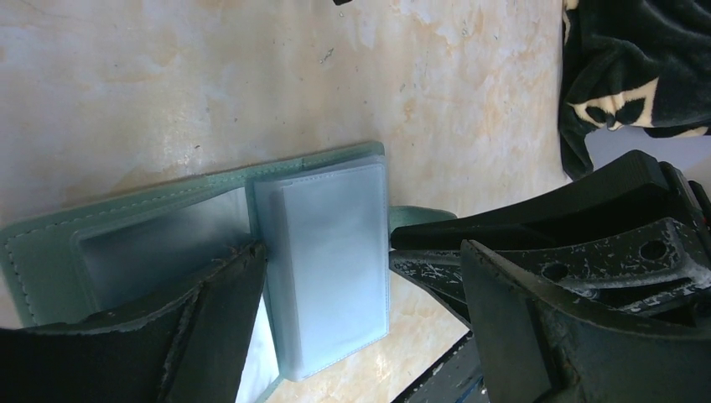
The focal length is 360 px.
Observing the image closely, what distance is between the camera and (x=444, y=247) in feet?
0.607

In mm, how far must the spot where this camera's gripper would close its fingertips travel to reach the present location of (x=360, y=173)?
38

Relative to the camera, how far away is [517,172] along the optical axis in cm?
39.4

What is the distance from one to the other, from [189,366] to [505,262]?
94mm

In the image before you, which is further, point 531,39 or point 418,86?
point 531,39

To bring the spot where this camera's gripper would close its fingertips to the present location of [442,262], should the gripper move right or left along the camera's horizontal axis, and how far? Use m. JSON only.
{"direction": "right", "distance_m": 0.038}

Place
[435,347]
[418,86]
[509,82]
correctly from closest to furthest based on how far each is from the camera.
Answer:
1. [418,86]
2. [435,347]
3. [509,82]

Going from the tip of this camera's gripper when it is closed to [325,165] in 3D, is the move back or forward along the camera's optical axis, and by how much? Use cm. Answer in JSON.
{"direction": "forward", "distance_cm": 2.7}

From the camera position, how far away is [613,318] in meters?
0.072

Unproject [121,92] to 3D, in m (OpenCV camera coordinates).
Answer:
(-0.073, -0.033, 0.109)

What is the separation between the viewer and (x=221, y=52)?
0.426 ft

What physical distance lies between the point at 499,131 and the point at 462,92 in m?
0.087

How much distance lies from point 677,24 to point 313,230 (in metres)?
0.485

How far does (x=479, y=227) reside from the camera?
175 millimetres

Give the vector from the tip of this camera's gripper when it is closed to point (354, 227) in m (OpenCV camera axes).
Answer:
(-0.003, -0.007, 0.020)

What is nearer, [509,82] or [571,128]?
[509,82]

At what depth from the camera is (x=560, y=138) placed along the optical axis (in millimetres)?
509

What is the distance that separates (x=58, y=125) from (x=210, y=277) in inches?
2.32

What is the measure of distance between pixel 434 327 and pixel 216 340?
9.11 inches

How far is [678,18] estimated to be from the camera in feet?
1.293

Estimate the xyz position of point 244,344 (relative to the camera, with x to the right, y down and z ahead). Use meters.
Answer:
(-0.040, 0.049, 0.122)

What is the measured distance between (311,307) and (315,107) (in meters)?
0.091

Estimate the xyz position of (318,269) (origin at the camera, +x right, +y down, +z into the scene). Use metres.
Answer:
(-0.019, 0.030, 0.160)

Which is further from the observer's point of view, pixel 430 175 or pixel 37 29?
pixel 430 175

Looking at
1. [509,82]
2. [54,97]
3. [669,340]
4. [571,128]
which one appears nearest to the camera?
[669,340]

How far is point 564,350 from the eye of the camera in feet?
0.236

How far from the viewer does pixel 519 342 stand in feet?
0.302
